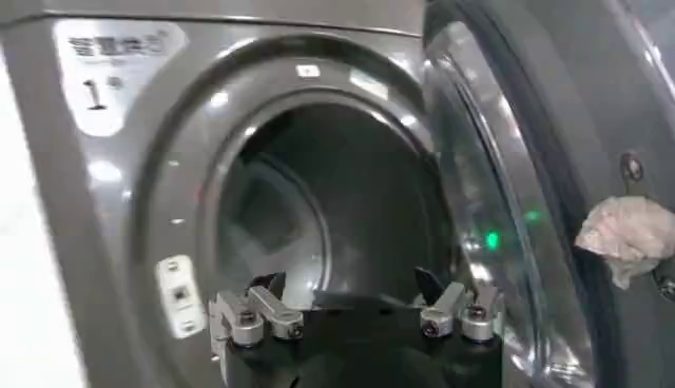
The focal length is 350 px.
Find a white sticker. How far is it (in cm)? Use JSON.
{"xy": [362, 80], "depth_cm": 54.0}
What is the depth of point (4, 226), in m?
0.335
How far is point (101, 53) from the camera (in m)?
0.360
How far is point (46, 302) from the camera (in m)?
0.338
